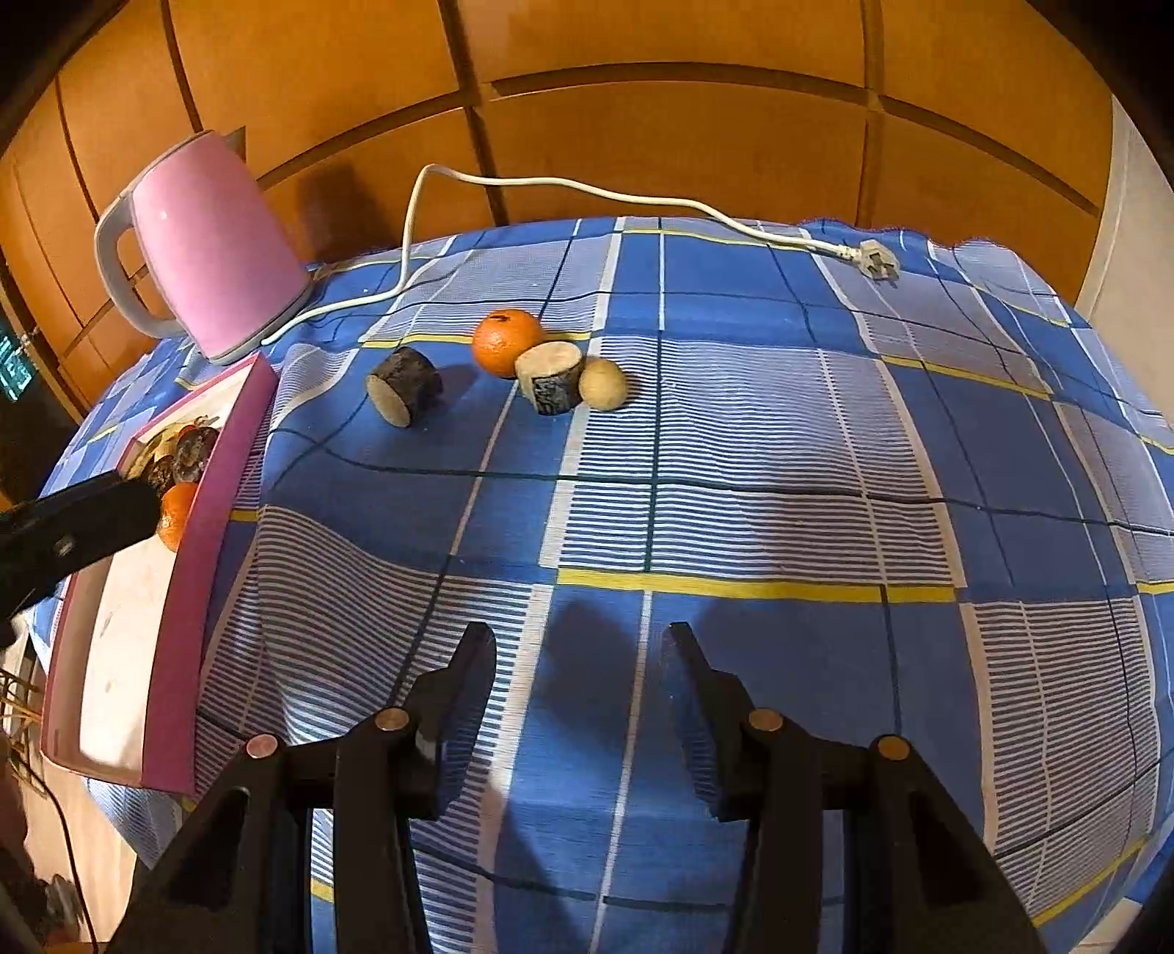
Q: Work out how far the pale cut cylinder at (548, 369) is from the camera's viewpoint. Use a full sentence.
A: The distance between the lens and the pale cut cylinder at (548, 369) is 7.8 in.
Q: Work out how far the pink kettle at (226, 269) is from the camera's viewpoint. Use a full sentence.
A: The distance between the lens and the pink kettle at (226, 269) is 10.5 in.
Q: Work out how far the orange at (507, 332) is from the camera's viewpoint. Use a full sentence.
A: The distance between the lens and the orange at (507, 332) is 8.4 in.
Q: Give your best guess for how wide the pale cut cylinder at (548, 369) is. Use a full sentence.
A: The true width of the pale cut cylinder at (548, 369) is 1.1 in.
